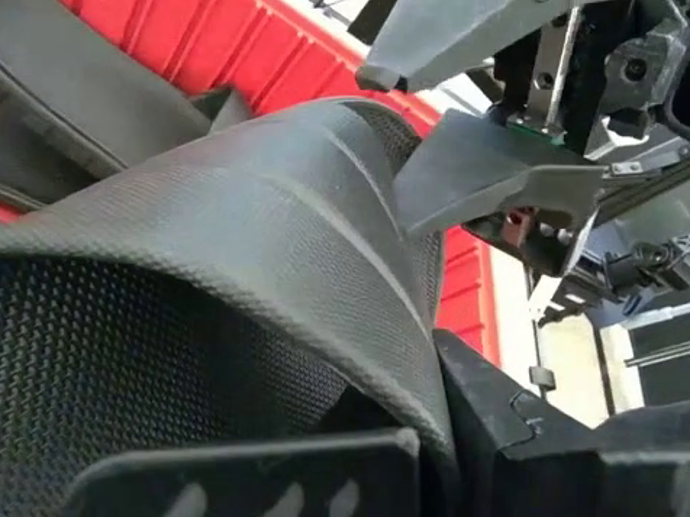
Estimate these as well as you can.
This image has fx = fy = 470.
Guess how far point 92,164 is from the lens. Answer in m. ~0.289 m
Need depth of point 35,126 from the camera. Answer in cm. ~27.7 cm
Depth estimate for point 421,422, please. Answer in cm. ~6.3 cm
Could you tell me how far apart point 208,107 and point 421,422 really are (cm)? ~33.1 cm
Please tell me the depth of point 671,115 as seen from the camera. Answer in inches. ~5.2 in
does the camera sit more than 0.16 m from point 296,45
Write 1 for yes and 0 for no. 1
